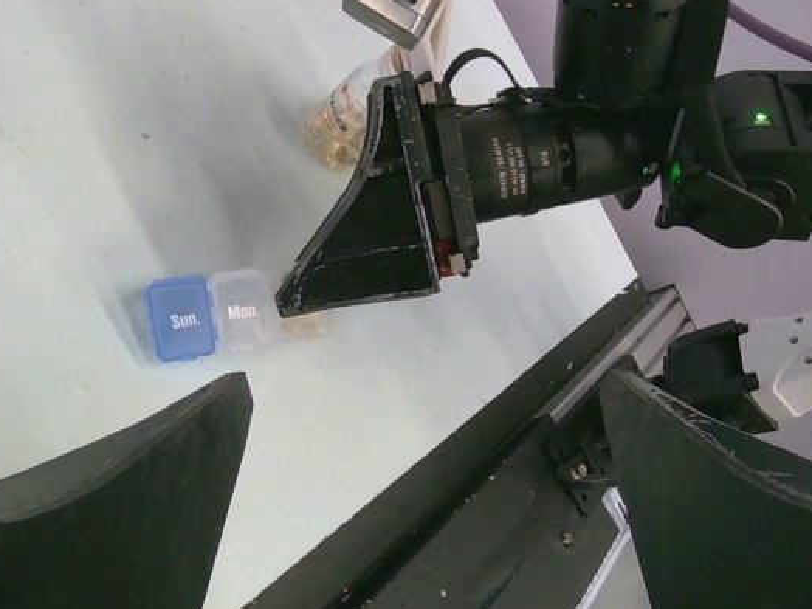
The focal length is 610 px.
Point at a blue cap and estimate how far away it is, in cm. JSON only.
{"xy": [180, 301], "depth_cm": 29.7}
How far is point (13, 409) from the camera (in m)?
0.252
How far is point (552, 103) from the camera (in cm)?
29.4
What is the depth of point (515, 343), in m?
0.516
